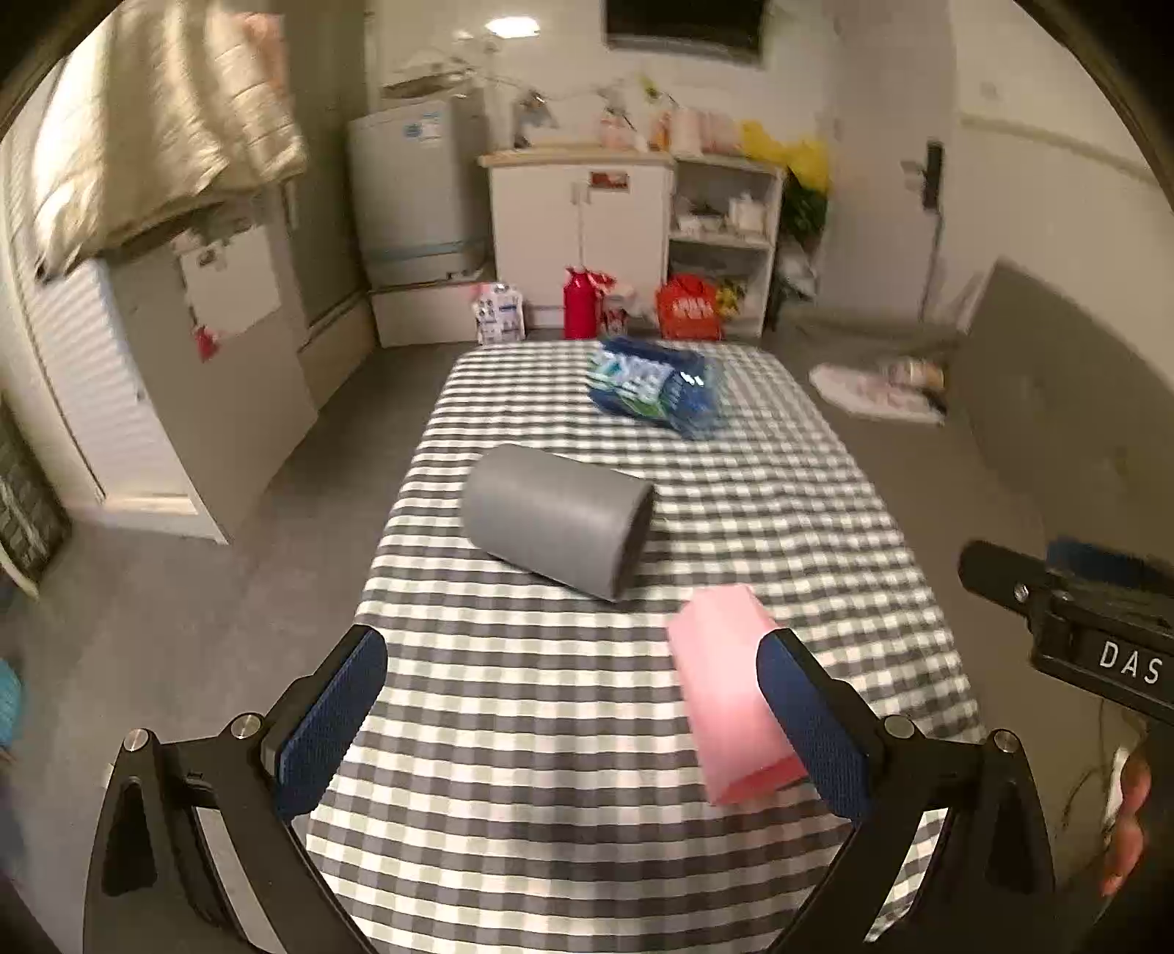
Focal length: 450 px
Find the true width of the grey cup at (557, 529). about 68mm
Is the pink cup at (729, 704) nearer the camera than the grey cup at (557, 529), or is it the reverse? the pink cup
what is distance of the checked tablecloth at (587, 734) to the camera about 207mm
How long do you think the grey cup at (557, 529) is? about 118mm
